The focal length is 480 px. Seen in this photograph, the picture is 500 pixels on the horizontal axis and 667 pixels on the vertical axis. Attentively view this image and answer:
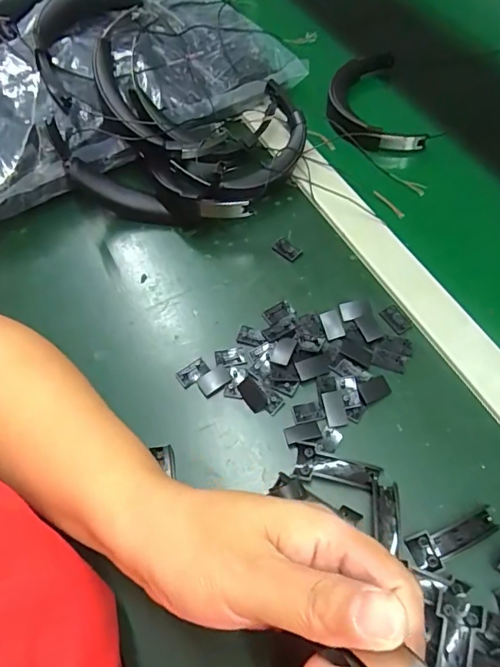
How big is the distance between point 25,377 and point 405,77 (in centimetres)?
54.8

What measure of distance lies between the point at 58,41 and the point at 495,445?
50.6 cm

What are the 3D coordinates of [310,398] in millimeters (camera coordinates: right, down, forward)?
(46, 50, 371)

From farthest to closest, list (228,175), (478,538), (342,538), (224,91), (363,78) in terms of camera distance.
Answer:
(363,78) > (224,91) > (228,175) > (478,538) > (342,538)

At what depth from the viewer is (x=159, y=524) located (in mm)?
201

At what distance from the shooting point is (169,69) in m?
0.477

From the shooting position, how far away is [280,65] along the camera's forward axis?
529 millimetres

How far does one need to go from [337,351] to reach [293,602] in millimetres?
235

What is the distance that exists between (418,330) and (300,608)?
277 millimetres

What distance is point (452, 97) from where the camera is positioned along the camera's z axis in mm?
583

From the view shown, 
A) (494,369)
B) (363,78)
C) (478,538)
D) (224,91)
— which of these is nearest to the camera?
(478,538)

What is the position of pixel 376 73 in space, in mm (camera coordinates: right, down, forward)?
(150, -310, 573)

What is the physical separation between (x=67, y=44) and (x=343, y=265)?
332mm

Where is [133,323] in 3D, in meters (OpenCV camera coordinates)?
(-0.100, -0.009, 0.415)

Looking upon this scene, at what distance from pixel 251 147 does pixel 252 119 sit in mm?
31

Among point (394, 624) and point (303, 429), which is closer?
point (394, 624)

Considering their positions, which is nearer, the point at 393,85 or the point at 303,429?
the point at 303,429

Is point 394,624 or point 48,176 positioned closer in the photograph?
point 394,624

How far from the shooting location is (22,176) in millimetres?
440

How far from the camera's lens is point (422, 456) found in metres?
0.346

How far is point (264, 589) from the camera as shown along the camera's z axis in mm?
173

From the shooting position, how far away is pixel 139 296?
429mm

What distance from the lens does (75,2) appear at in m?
0.446
